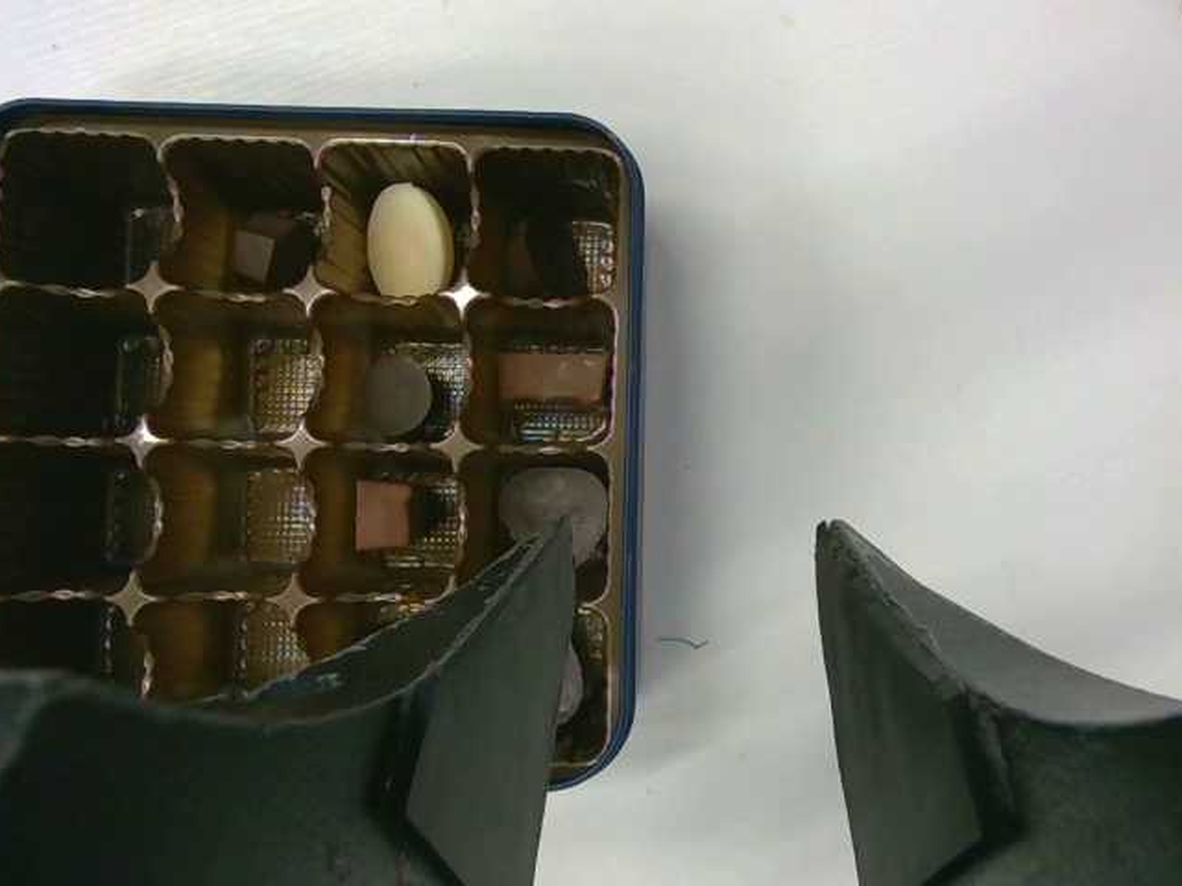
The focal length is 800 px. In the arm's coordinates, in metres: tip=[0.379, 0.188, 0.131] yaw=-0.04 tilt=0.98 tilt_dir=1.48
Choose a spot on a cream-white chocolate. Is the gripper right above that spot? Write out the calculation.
Cream-white chocolate: at (409, 240)
Where the gripper would land: (670, 528)
Error right in the picture ≈ -0.081 m
Error up in the picture ≈ 0.087 m
Picture right, in the arm's axes = (cos(yaw), sin(yaw)) = (cos(-0.04), sin(-0.04)) = (0.999, -0.040)
Picture up, in the arm's axes = (-sin(yaw), cos(yaw)) = (0.040, 0.999)
Move = error right · picture right + error up · picture up = -0.081 · (0.999, -0.040) + 0.087 · (0.040, 0.999) = (-0.077, 0.090) m
New position = tip + move = (0.379, 0.188) + (-0.077, 0.090) = (0.302, 0.278) m
Length of the move = √((-0.077)² + 0.090²) = 0.118 m
Lined up (within 0.02 m)? 0.118 ≥ 0.02, so no
